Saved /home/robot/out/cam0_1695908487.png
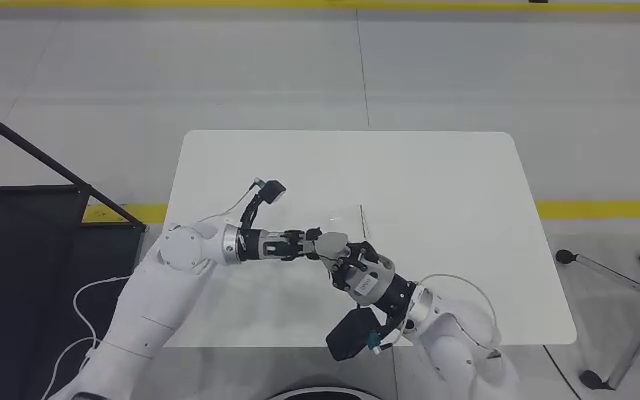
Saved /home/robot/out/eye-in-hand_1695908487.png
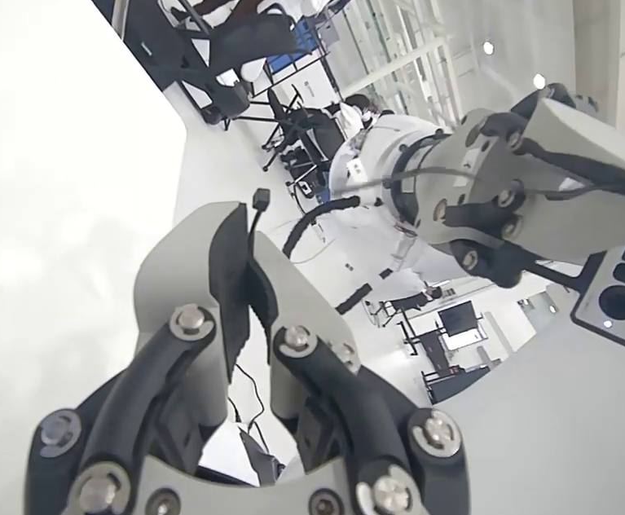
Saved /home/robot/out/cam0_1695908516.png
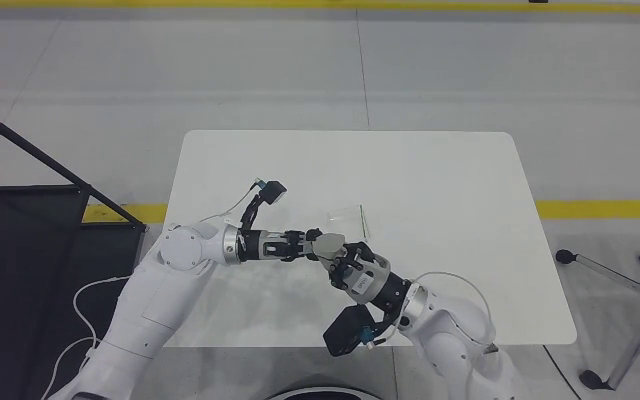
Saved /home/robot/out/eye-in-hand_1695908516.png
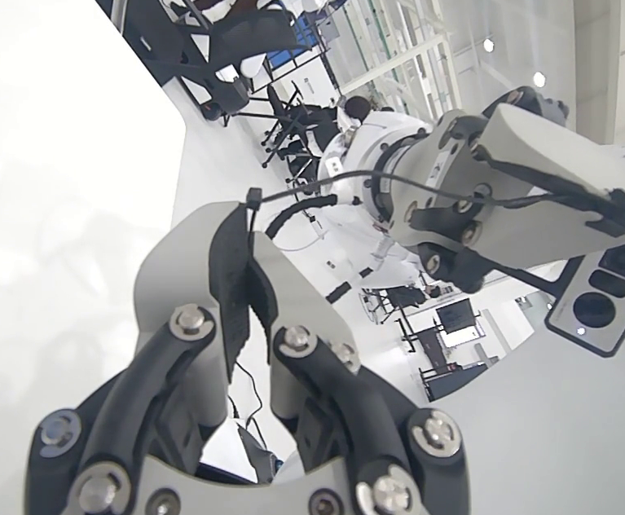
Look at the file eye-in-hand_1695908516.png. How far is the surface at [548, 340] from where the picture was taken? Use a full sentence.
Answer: Along the camera's viewing axis, the surface at [548, 340] is 41.1cm out.
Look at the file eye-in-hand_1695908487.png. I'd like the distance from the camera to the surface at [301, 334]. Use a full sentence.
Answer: The distance between the lens and the surface at [301, 334] is 9.0cm.
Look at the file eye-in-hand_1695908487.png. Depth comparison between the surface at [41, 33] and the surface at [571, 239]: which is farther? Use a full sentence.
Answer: Of the surface at [41, 33] and the surface at [571, 239], the camera is farther from the surface at [41, 33].
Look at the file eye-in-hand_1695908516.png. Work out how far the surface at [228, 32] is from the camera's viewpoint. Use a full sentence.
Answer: The photo places the surface at [228, 32] at a depth of 123.9cm.
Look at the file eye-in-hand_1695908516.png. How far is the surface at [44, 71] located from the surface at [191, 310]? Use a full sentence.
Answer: The 3D distance between the surface at [44, 71] and the surface at [191, 310] comes to 41.7cm.
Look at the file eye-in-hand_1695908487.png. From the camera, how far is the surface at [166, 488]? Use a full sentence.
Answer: The camera is separated from the surface at [166, 488] by 6.1cm.
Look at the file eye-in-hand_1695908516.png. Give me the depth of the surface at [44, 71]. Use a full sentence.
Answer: Looking through the camera, the surface at [44, 71] is about 35.1cm away.
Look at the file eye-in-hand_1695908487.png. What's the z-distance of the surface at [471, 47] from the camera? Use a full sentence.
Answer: The depth at the surface at [471, 47] is 571.9cm.
